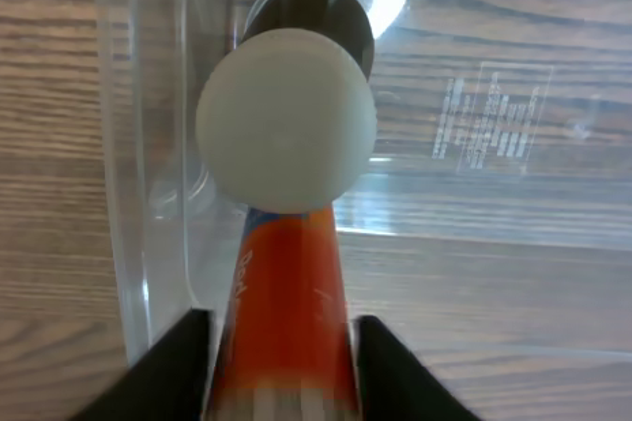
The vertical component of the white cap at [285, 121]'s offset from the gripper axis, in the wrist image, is fifty millimetres up.
